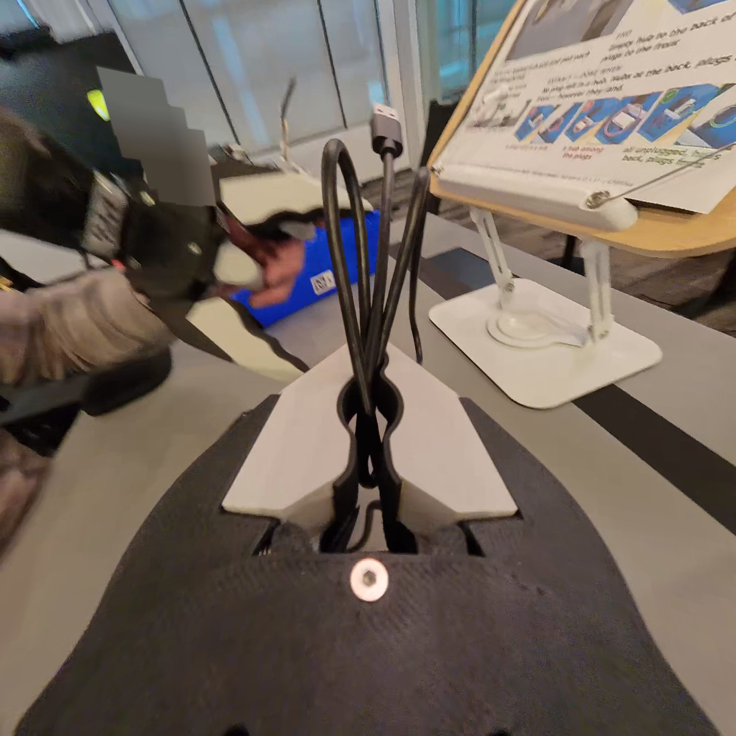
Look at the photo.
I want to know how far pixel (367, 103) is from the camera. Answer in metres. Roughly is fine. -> 4.45
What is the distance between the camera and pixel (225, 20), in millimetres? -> 3585
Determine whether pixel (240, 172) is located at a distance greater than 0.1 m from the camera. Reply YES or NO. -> YES
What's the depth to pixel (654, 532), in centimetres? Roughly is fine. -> 21
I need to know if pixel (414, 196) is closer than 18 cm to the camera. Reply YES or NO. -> YES
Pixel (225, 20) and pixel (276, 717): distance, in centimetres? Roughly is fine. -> 565
